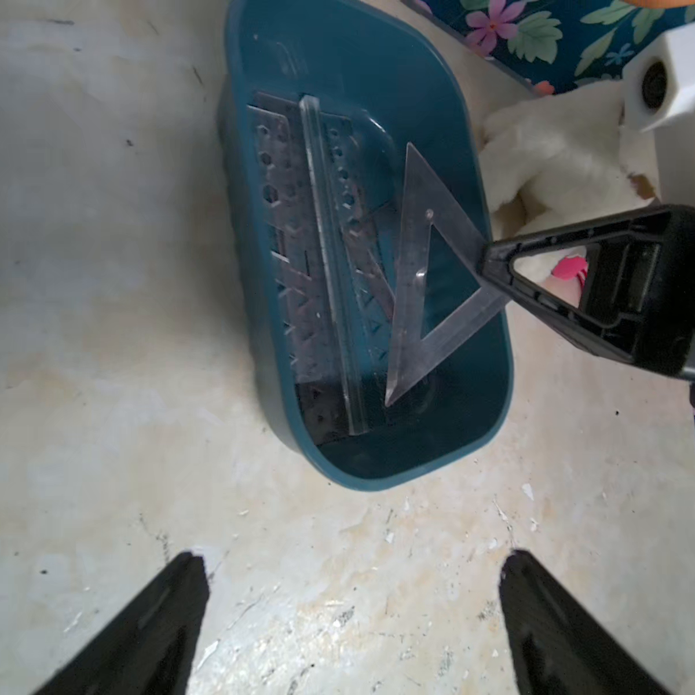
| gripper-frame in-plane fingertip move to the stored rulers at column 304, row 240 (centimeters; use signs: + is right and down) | -3.6, -3.3 |
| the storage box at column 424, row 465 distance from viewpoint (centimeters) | 20.5 |
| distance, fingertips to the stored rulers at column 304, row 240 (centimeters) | 20.1 |
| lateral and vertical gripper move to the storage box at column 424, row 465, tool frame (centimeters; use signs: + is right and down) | +3.4, +5.6 |
